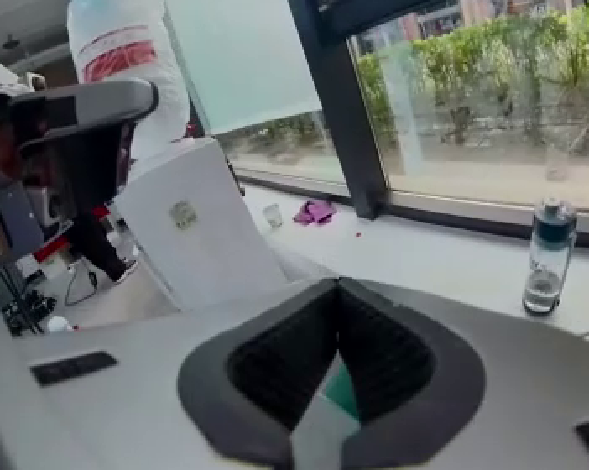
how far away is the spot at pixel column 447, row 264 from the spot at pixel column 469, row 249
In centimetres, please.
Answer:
roughly 7.5 centimetres
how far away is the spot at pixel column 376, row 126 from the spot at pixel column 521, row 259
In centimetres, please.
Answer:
roughly 57.6 centimetres
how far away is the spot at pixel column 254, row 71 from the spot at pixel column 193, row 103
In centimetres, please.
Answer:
roughly 108.2 centimetres
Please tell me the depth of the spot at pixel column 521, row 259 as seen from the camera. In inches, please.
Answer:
Around 18.5 inches.
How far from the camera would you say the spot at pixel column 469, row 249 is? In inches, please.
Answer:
That's 22.6 inches.
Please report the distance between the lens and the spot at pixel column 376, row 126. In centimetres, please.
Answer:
Close to 74.5 centimetres.
